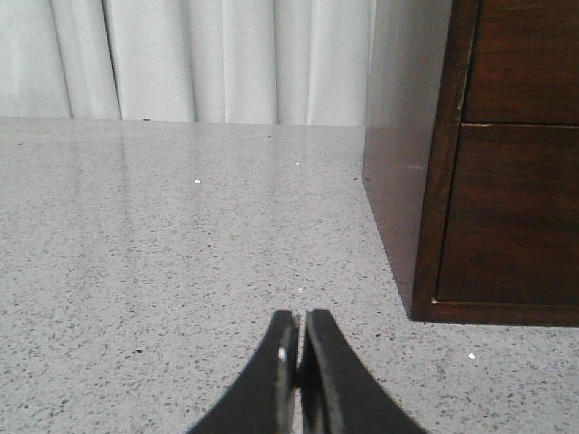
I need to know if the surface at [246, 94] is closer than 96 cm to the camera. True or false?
true
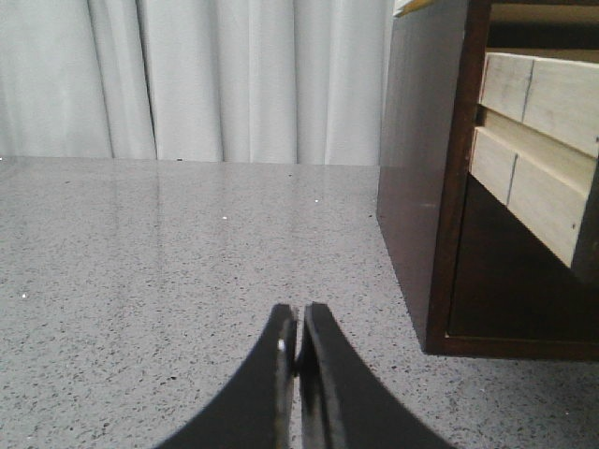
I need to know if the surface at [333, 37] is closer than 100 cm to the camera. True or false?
true
